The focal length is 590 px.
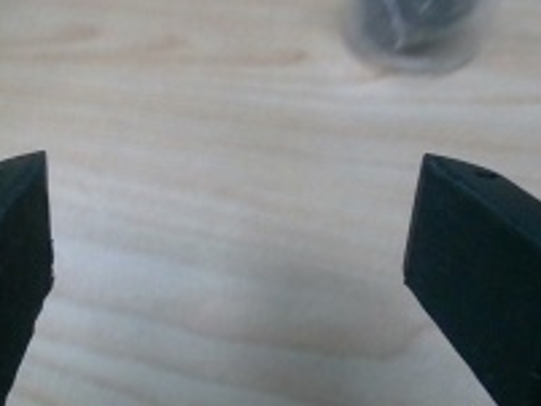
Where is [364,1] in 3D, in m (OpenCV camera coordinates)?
(0.031, -0.068, 0.200)

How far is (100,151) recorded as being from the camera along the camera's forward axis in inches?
7.63

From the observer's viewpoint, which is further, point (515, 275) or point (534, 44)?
point (534, 44)

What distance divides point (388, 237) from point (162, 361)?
7.4cm

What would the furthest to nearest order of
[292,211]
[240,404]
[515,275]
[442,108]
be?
[442,108], [292,211], [240,404], [515,275]

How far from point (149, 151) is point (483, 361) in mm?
133

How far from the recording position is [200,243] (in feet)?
0.57

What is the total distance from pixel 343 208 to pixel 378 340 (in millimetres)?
41

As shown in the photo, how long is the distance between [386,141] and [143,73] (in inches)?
3.58

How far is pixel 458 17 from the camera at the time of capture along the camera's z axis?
0.20 meters

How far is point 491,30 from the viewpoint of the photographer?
0.23 m

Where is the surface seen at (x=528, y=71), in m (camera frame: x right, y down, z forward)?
(0.088, -0.046, 0.217)

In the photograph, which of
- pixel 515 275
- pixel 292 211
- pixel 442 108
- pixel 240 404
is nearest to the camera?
pixel 515 275

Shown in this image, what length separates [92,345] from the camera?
156 millimetres

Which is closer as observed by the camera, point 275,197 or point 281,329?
point 281,329

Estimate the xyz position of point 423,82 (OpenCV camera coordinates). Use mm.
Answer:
(52, -43, 214)

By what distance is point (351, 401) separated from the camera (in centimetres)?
15.2

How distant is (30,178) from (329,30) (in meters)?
0.17

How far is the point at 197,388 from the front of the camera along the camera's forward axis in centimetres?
15.2

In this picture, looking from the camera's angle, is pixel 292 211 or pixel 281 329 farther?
pixel 292 211

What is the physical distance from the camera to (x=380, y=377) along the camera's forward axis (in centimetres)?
15.6

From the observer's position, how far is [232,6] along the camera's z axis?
0.24 meters

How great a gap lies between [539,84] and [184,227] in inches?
5.15
